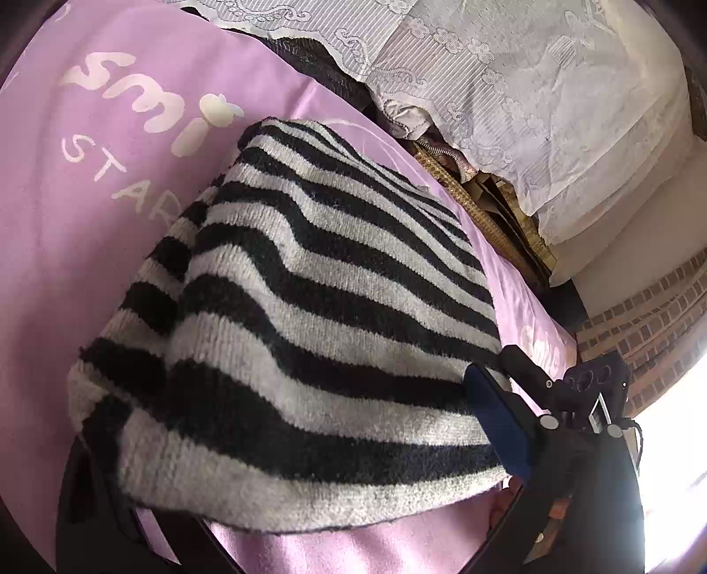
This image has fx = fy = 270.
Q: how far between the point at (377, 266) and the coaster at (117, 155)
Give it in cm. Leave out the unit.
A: not found
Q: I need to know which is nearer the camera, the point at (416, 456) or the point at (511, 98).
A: point at (416, 456)
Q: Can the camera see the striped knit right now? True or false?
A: true
